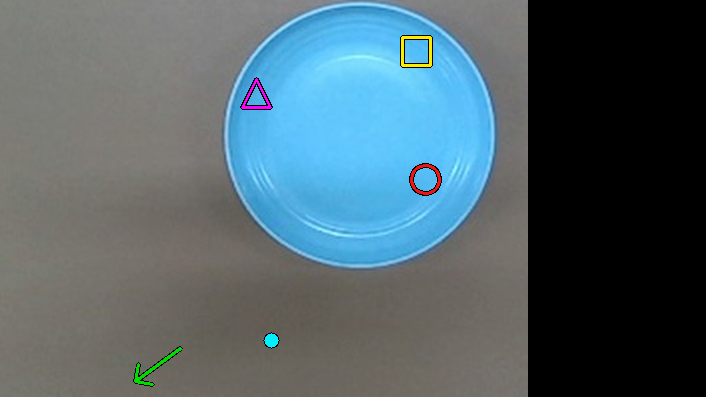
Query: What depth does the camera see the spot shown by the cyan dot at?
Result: 0.63 m
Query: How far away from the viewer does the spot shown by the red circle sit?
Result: 0.58 m
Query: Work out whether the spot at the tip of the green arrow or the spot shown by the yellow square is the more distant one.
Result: The spot at the tip of the green arrow
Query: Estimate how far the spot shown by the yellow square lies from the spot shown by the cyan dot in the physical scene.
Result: 0.25 m
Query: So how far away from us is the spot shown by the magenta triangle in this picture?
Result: 0.57 m
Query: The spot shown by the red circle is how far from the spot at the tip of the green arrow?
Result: 0.28 m
